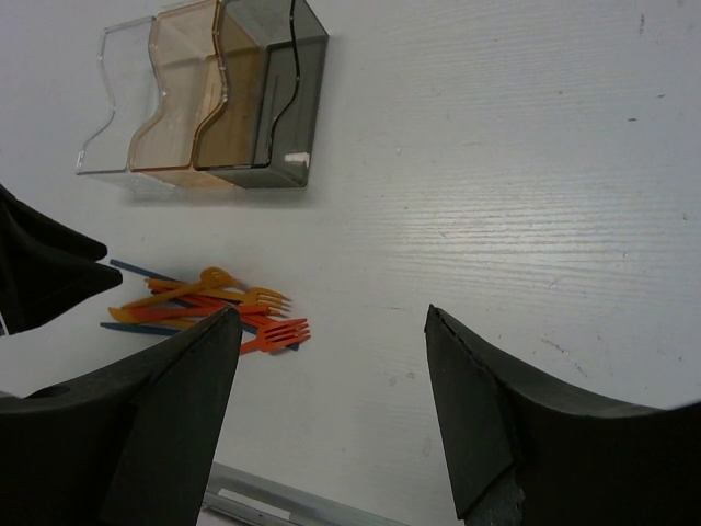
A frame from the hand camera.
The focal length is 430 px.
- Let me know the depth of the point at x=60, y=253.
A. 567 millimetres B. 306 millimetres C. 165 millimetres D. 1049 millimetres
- B
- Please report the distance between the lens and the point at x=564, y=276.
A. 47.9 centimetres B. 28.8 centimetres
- B
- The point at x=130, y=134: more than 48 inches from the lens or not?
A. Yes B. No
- B
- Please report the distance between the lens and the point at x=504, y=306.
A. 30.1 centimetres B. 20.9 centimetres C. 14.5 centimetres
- A
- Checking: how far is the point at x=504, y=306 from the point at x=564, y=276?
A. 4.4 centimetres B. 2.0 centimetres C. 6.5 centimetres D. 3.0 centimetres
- A
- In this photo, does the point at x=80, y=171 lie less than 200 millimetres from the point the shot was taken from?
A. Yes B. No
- B
